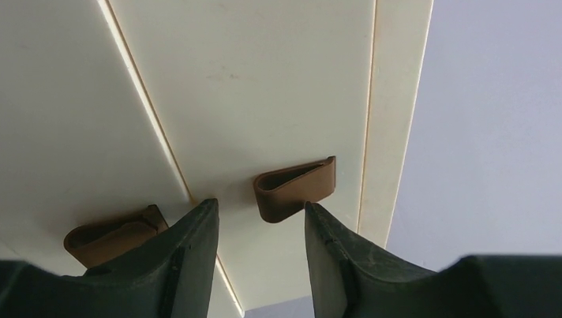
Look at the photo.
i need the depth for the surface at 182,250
8.8 centimetres
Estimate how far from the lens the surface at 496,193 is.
49.2 centimetres
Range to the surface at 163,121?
10.8 centimetres
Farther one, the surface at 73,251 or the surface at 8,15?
The surface at 73,251
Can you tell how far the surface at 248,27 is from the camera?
9.6 centimetres
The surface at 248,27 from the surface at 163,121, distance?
3.9 centimetres
